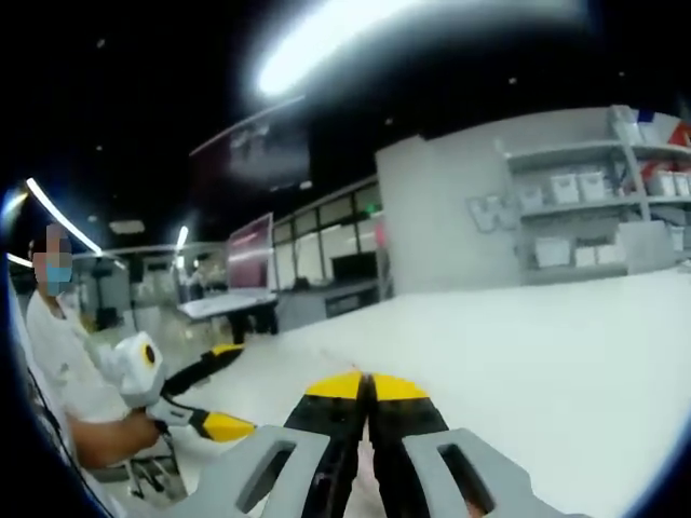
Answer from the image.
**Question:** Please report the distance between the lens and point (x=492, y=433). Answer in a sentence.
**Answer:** Along the camera's viewing axis, point (x=492, y=433) is 16 cm out.

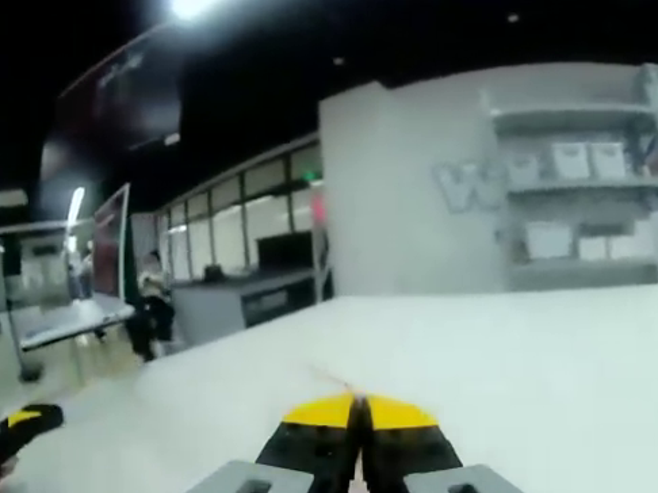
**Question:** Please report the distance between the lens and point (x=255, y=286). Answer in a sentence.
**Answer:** Along the camera's viewing axis, point (x=255, y=286) is 227 cm out.

